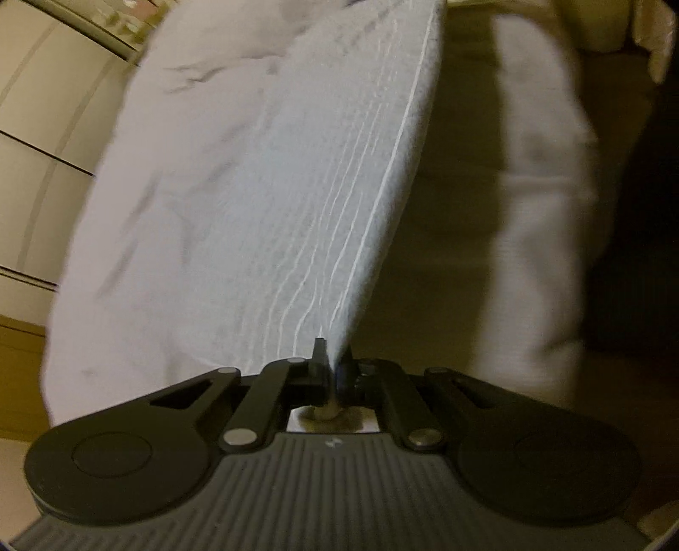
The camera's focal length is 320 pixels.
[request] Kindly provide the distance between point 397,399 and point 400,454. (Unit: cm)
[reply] 2.3 cm.
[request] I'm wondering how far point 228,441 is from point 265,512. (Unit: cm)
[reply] 2.1 cm.
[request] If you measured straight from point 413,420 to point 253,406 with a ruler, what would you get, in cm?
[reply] 4.0 cm.
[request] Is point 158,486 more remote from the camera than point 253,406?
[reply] No.
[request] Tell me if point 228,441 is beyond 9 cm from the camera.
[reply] No.
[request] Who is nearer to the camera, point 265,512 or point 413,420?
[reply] Point 265,512.
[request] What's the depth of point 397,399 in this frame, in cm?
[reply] 7.9 cm.
